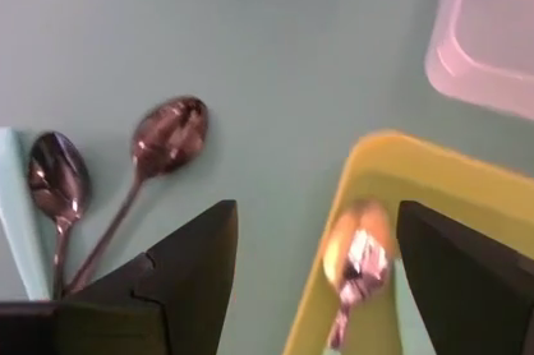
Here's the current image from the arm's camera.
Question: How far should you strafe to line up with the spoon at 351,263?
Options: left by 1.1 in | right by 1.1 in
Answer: right by 1.1 in

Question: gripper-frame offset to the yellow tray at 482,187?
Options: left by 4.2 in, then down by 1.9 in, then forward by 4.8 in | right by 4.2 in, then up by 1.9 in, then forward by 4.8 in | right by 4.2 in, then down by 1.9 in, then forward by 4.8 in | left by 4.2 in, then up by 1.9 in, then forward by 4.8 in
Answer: right by 4.2 in, then down by 1.9 in, then forward by 4.8 in

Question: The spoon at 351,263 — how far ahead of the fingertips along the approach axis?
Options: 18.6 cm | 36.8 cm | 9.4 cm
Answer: 9.4 cm

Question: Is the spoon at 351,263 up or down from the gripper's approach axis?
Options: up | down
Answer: down

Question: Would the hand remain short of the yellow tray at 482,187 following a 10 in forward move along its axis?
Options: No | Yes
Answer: No

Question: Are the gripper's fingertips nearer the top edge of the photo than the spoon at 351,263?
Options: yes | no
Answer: yes

